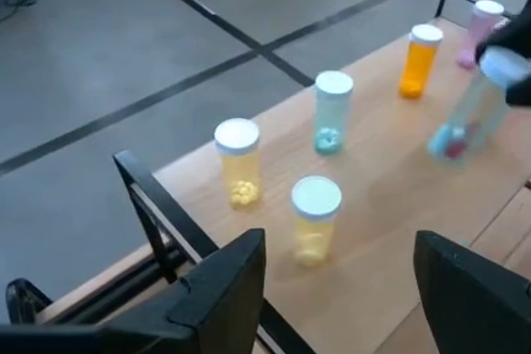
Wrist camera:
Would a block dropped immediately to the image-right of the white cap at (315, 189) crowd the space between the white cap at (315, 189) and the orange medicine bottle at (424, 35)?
Yes.
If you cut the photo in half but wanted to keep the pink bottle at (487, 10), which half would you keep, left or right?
Right.
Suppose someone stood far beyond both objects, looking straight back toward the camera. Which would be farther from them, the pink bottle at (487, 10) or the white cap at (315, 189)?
The white cap.
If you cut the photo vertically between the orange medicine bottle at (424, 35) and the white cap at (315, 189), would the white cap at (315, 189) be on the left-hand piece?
Yes.
